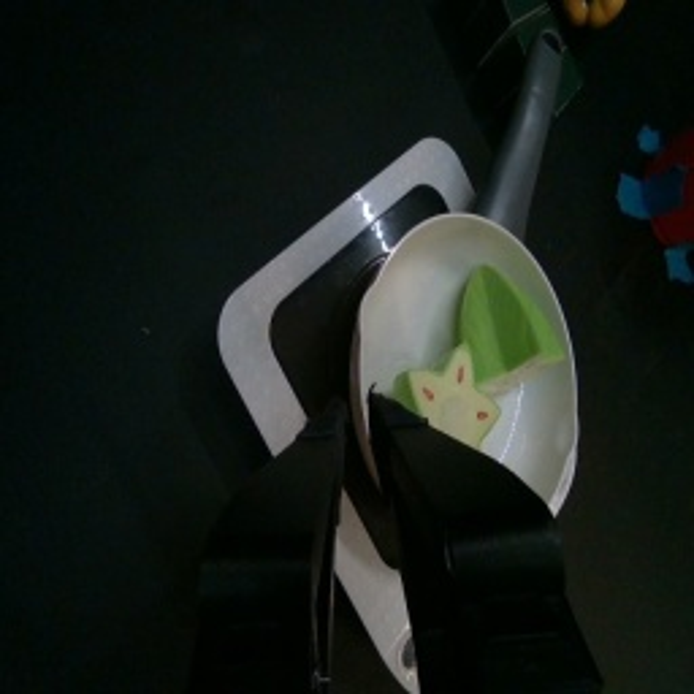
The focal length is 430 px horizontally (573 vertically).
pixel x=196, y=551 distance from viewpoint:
20 centimeters
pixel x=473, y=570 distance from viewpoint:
7 centimeters
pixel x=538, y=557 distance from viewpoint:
7 centimeters
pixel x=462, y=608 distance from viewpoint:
7 centimeters
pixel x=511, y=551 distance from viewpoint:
7 centimeters
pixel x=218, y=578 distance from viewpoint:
7 centimeters
